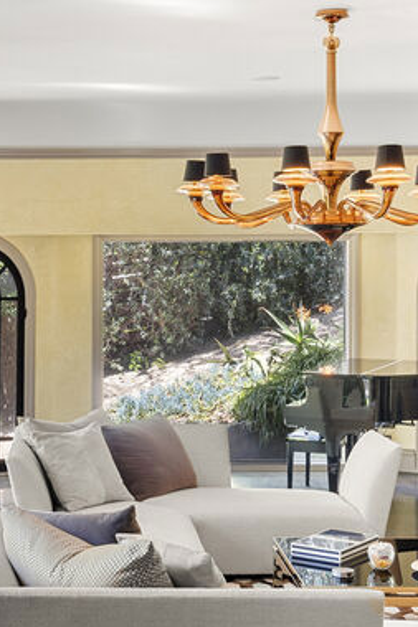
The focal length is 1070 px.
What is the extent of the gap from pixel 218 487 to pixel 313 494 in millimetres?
553

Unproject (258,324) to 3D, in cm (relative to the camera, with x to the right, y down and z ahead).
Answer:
(40, 9, 871)

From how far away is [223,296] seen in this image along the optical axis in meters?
8.64

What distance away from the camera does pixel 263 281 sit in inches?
341

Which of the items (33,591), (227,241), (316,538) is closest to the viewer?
(33,591)

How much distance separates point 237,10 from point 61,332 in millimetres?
3928

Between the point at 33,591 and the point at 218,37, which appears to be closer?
the point at 33,591

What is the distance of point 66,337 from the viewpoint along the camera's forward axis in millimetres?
8350

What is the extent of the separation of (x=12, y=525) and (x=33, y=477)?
1.67m

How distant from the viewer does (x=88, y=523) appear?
3.61 metres

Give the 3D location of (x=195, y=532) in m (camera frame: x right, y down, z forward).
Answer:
(-0.06, 1.04, 5.13)

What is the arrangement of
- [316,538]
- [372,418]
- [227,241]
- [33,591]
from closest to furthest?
[33,591] < [316,538] < [372,418] < [227,241]

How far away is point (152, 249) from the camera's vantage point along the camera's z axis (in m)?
8.48

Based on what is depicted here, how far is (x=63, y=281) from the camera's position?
838 cm

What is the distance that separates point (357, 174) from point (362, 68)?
3.02ft

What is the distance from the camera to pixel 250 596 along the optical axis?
306 centimetres

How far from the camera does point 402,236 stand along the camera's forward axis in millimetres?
8715

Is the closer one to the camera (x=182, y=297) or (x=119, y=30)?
(x=119, y=30)

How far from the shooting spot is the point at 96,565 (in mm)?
3174

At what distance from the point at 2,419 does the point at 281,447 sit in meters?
2.25

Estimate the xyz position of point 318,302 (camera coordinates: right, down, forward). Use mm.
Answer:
(876, -88, 8715)

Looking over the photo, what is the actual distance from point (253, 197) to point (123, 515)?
454 centimetres
